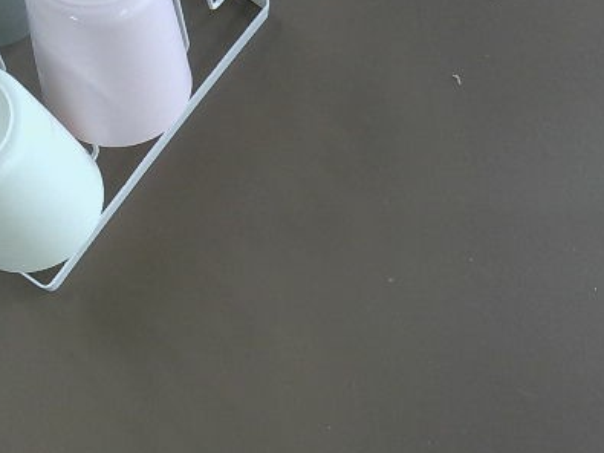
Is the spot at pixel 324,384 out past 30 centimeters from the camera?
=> yep
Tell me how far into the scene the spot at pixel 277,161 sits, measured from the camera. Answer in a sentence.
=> In this image, the depth of the spot at pixel 277,161 is roughly 44.7 centimeters.
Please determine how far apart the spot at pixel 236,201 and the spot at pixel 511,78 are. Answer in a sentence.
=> The real-world distance between the spot at pixel 236,201 and the spot at pixel 511,78 is approximately 19.5 centimeters.
